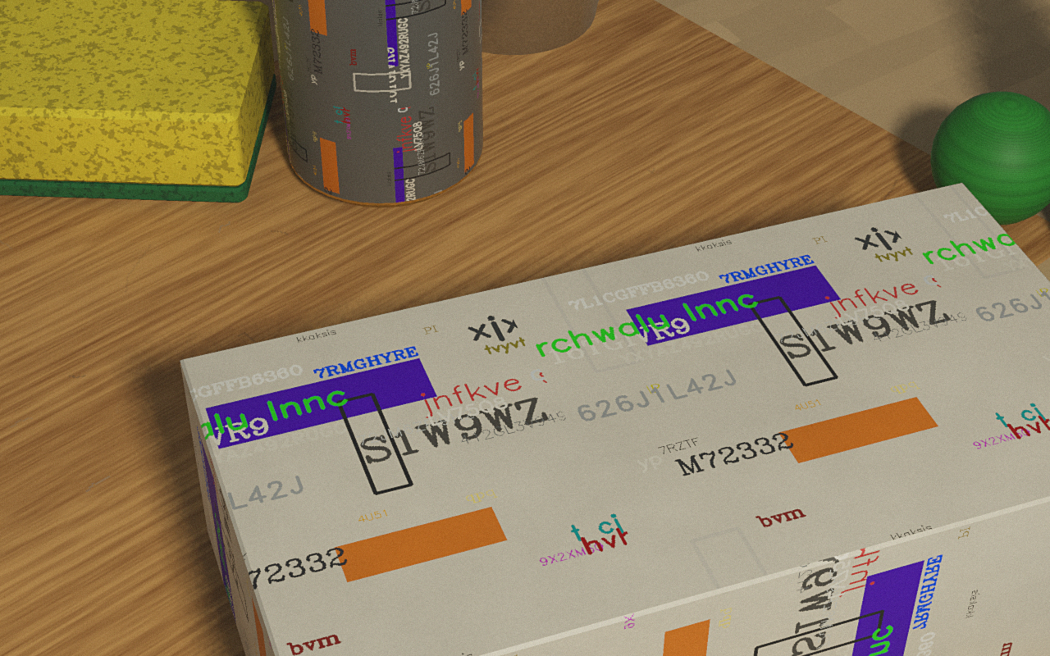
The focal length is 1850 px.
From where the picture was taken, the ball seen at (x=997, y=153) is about 57.2cm away.
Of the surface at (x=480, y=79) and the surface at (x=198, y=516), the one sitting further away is the surface at (x=480, y=79).
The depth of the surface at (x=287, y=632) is 39.2cm.
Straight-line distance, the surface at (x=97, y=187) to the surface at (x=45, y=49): 5.1cm.
